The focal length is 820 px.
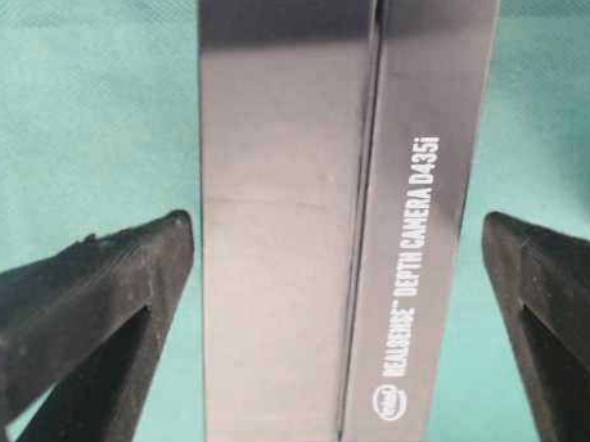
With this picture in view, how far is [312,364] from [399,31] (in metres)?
0.071

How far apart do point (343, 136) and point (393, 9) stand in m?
0.023

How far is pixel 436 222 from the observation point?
15.0 cm

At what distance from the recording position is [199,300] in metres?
0.280

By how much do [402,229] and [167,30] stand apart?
0.110m

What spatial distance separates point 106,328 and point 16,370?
2.8 cm

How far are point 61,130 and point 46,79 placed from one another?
16mm

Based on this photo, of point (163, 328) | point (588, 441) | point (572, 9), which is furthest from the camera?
point (572, 9)

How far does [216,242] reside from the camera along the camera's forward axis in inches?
5.86

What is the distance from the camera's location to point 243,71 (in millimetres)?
132

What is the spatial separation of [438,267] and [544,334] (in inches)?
1.06

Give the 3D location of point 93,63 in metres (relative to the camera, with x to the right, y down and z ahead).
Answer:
(-0.057, -0.044, 0.232)

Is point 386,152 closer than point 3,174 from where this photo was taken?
Yes

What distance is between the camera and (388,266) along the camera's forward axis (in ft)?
0.507

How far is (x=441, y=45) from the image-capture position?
0.431 ft

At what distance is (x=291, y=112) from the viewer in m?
0.136

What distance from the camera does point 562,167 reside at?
10.30 inches

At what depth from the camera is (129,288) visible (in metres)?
0.132

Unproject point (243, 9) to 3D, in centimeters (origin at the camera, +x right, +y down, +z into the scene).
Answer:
(-0.8, -3.3, 12.6)

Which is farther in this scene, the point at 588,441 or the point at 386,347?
the point at 386,347

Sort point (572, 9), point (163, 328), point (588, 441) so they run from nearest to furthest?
point (588, 441) < point (163, 328) < point (572, 9)

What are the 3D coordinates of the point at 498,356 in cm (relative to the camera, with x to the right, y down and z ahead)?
(7.4, 4.9, 29.7)

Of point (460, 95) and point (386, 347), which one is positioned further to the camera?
point (386, 347)
